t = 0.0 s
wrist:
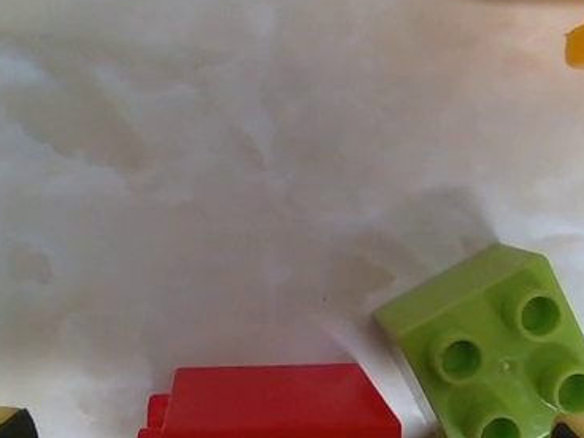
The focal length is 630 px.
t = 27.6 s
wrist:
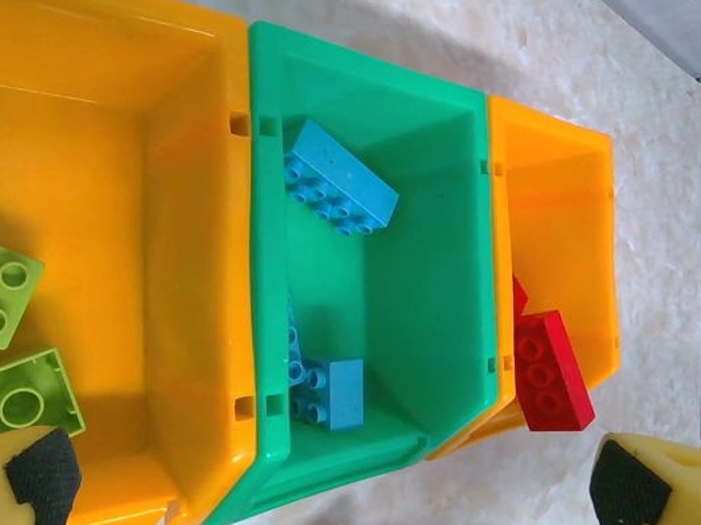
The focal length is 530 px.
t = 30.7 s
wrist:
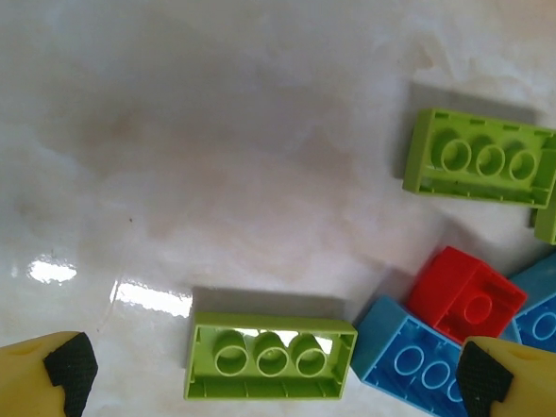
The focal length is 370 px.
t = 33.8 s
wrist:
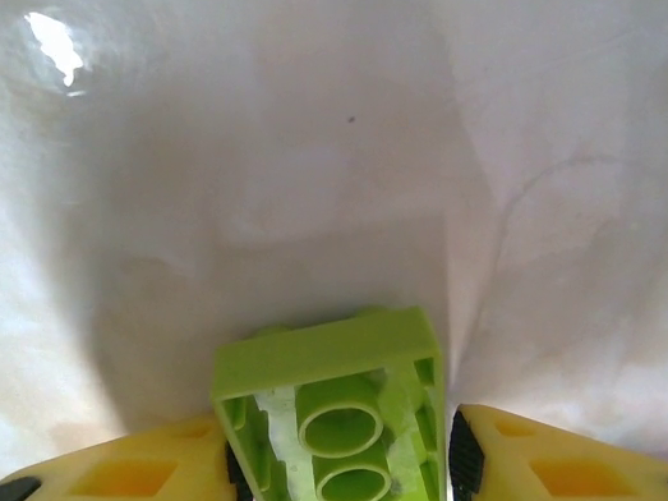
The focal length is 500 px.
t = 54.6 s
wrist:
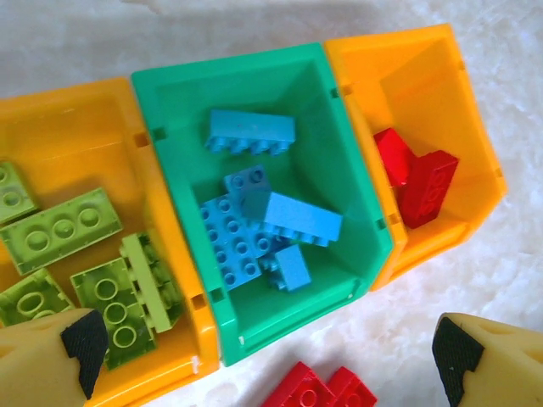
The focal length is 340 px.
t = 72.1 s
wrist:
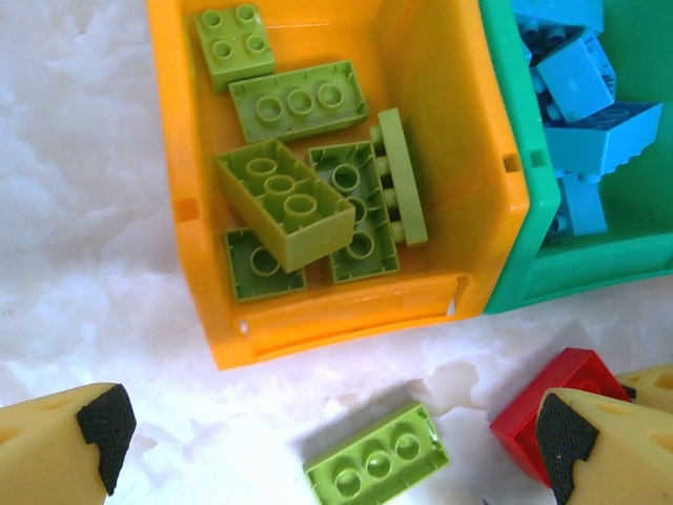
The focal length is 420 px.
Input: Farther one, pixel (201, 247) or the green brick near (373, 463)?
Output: green brick near (373, 463)
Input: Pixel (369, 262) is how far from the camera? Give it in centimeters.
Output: 19.4
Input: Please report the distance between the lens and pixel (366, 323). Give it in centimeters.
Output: 17.6
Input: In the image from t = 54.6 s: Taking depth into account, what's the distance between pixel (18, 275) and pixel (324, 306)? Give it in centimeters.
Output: 20.4
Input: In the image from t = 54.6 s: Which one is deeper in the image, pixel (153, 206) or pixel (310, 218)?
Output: pixel (310, 218)
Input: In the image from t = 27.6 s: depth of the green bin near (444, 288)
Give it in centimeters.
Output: 25.0
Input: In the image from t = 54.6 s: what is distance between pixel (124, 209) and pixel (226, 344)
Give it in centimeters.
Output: 11.7
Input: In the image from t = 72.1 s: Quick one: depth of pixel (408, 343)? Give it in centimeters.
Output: 21.4
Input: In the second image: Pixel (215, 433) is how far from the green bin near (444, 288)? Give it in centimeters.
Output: 12.9
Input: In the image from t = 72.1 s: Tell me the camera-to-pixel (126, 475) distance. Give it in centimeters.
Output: 18.2
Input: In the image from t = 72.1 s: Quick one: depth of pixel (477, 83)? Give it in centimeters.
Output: 15.2
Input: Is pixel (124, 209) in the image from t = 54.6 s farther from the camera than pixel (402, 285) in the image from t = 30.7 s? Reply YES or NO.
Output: YES
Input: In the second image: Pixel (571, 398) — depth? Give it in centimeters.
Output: 28.6
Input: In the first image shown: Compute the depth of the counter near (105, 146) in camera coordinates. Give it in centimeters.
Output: 12.3
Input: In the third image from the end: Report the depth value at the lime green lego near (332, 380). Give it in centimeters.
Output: 7.3
